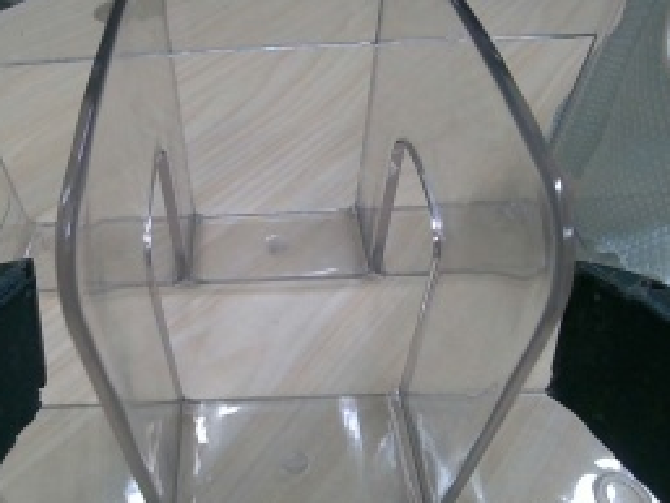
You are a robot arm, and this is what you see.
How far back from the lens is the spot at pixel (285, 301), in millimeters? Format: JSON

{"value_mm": 235}

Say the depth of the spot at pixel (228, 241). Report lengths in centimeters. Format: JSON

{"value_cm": 24.5}

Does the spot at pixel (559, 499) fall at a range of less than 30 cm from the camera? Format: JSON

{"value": true}

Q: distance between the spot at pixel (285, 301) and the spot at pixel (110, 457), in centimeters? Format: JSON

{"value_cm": 9.0}

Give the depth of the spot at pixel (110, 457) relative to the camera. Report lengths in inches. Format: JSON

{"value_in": 7.3}

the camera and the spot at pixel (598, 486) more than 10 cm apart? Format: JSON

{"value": true}

